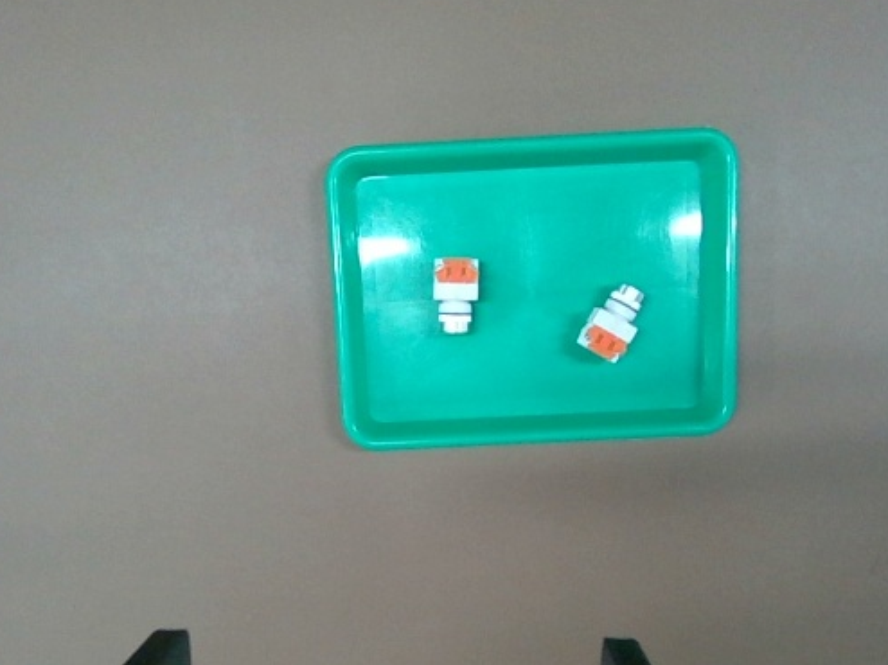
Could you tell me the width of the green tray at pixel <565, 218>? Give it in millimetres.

335 mm

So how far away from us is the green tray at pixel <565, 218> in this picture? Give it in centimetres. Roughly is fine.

60 cm

